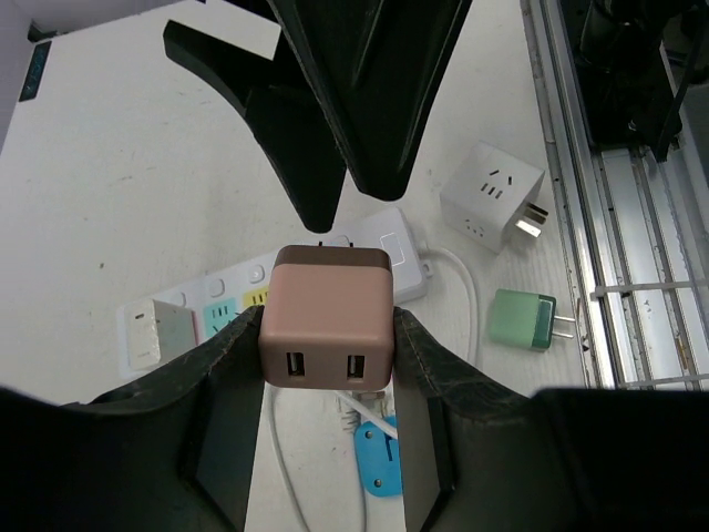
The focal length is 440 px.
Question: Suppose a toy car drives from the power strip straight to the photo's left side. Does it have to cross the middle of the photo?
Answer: No.

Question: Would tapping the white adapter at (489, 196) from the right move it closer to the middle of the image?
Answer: Yes.

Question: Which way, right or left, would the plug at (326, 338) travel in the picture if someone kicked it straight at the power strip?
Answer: Left.

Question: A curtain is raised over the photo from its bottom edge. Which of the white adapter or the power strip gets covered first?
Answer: The power strip.

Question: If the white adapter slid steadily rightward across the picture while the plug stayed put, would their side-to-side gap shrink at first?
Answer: No.

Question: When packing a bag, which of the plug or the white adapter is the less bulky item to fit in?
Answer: The plug.

